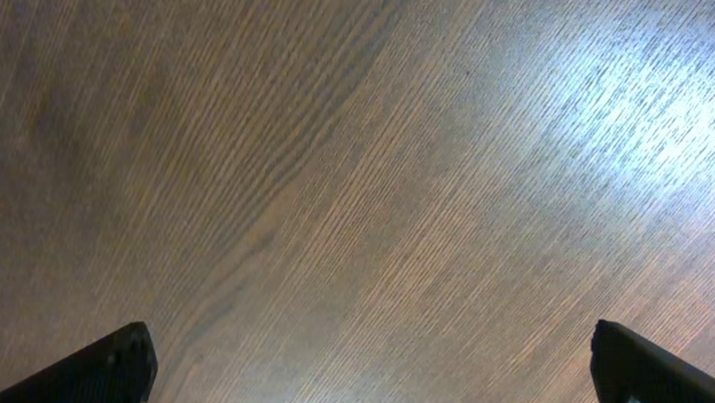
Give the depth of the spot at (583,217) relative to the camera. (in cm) roughly 25.6 cm
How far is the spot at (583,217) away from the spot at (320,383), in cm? roughly 19.6 cm
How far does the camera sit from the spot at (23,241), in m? roughly 0.243 m
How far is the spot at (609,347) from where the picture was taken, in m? roughly 0.088 m
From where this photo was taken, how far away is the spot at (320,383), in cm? roughly 29.0 cm
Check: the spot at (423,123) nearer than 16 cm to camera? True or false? false
